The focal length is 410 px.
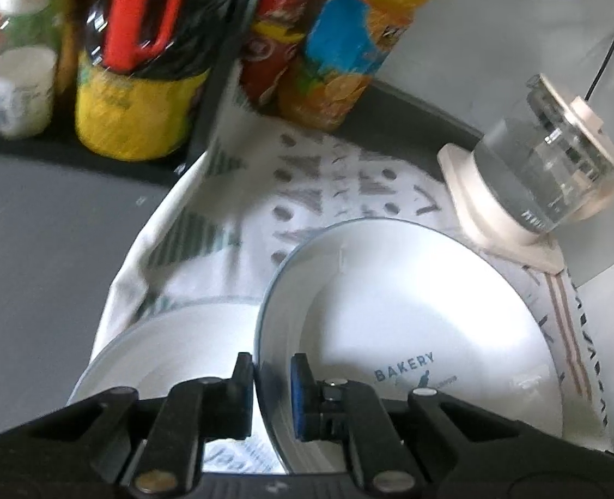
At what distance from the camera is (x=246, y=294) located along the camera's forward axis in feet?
0.95

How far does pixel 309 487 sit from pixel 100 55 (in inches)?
10.35

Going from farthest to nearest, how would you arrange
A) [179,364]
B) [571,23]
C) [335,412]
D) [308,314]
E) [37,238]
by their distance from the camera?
[571,23]
[37,238]
[179,364]
[308,314]
[335,412]

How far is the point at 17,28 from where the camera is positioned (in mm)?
200

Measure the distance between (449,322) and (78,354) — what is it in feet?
0.74

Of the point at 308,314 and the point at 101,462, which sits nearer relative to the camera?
the point at 101,462

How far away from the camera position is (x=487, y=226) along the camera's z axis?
17.74 inches

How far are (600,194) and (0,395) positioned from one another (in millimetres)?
672

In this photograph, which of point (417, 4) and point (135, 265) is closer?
point (135, 265)

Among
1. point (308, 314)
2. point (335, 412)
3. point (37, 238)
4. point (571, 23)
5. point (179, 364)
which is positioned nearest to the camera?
point (335, 412)

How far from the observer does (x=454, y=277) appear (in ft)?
0.72

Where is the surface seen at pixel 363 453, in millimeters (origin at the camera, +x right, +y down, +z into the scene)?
(11, 38, 68)

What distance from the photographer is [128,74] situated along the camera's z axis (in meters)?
0.22

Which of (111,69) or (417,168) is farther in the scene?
(417,168)

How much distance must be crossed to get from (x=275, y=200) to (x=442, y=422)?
29.2cm

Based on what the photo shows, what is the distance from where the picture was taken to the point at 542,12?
1.221 feet

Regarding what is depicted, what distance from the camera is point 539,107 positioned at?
37.5 cm

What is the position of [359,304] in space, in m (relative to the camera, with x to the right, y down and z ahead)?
(0.027, 0.027, 0.204)

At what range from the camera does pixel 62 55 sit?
0.805ft

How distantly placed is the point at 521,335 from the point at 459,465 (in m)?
0.17

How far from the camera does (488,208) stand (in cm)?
44.7

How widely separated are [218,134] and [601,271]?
3.753ft

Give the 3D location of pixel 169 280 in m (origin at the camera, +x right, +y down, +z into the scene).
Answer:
(-0.095, 0.021, 0.270)
